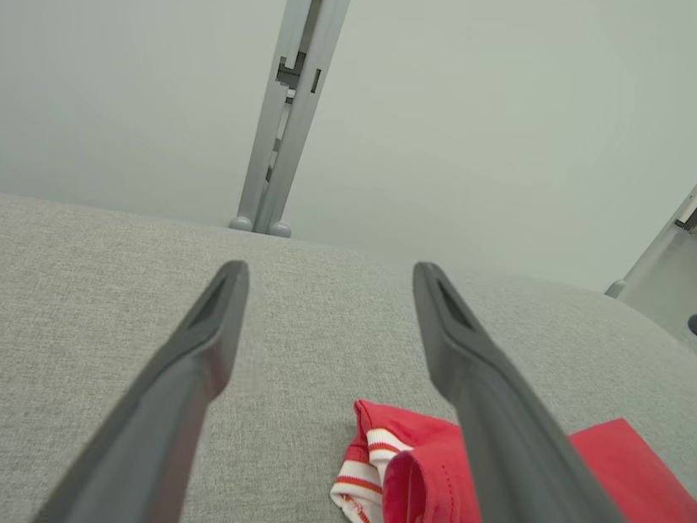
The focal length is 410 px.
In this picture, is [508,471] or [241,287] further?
[241,287]

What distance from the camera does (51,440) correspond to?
17.1cm

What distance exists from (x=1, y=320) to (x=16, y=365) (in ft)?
0.117

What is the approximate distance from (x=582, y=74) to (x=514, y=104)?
0.451ft

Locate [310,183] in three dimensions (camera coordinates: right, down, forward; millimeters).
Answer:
(-66, -135, 699)

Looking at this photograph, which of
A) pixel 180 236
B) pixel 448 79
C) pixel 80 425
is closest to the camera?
pixel 80 425

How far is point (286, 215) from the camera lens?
722 mm

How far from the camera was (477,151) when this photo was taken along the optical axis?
76.5cm

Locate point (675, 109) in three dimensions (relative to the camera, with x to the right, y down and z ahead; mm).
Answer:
(667, -312, 854)

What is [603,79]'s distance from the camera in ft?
2.498

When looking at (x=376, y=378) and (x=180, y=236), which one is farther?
(x=180, y=236)

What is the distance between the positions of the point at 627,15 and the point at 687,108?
0.291 meters

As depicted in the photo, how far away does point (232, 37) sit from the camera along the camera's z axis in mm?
536

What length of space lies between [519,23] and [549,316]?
477 mm

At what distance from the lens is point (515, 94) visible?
28.48 inches

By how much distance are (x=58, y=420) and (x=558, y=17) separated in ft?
2.711

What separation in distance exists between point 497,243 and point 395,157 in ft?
1.135

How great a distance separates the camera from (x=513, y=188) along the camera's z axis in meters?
0.841

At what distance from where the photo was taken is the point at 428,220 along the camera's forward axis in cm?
82.3

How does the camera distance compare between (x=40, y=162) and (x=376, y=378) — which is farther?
(x=40, y=162)

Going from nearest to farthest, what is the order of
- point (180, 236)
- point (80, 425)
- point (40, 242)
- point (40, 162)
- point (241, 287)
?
point (241, 287) → point (80, 425) → point (40, 242) → point (180, 236) → point (40, 162)

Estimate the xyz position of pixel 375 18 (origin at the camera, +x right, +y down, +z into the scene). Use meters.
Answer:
(0.038, -0.350, 0.580)

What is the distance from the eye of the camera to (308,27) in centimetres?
56.9
